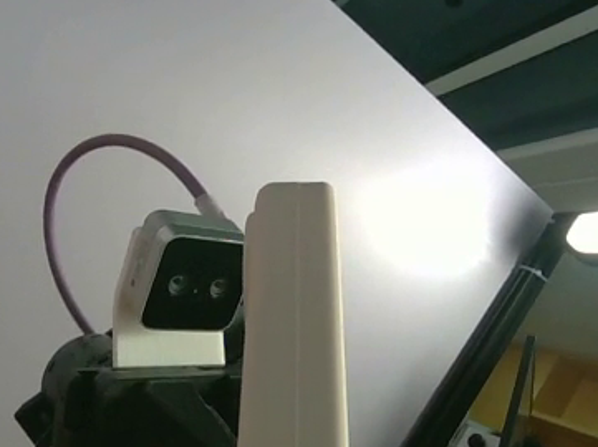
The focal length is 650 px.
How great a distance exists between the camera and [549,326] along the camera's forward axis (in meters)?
4.401

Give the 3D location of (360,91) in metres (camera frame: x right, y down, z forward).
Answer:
(0.078, -0.169, 0.849)

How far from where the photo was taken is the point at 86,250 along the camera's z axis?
0.740m

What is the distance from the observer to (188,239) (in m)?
0.232

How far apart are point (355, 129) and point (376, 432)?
0.407 meters

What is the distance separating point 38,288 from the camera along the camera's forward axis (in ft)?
2.364

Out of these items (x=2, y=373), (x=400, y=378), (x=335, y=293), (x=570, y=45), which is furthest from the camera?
(x=570, y=45)

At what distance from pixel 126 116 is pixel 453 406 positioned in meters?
0.576

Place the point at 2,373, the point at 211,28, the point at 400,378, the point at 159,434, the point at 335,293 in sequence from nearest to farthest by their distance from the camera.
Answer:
the point at 335,293 → the point at 159,434 → the point at 2,373 → the point at 211,28 → the point at 400,378

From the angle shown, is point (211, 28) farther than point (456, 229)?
No

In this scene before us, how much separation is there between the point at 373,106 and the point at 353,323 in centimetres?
28.5

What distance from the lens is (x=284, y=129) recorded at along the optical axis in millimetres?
816

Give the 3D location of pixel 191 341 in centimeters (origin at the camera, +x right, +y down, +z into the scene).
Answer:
(-4.5, 4.9, 26.7)

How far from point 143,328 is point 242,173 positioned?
554mm

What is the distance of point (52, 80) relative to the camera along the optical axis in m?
0.727

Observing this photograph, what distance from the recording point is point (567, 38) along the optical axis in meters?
2.630

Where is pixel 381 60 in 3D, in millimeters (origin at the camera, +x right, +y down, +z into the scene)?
(107, -211, 857)

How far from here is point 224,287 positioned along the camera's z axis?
250 mm

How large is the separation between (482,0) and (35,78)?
2528 millimetres

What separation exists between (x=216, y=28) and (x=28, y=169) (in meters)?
0.275

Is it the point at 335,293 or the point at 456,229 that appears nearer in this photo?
the point at 335,293

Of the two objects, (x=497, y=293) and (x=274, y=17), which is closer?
(x=274, y=17)

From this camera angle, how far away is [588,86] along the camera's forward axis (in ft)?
9.744
